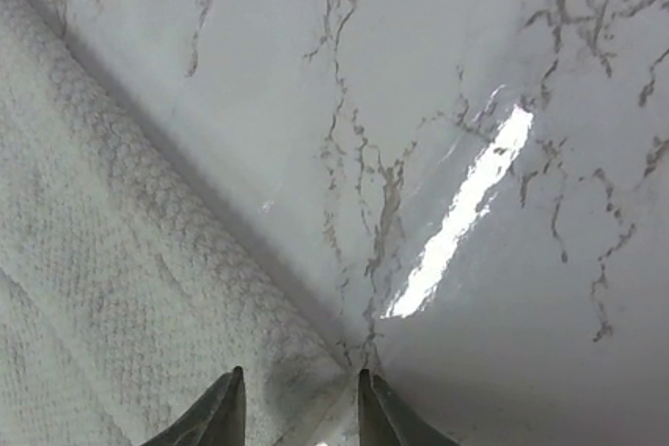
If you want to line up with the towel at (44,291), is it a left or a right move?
left
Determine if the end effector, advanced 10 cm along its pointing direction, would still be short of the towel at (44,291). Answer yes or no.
no
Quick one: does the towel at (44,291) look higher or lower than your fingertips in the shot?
higher
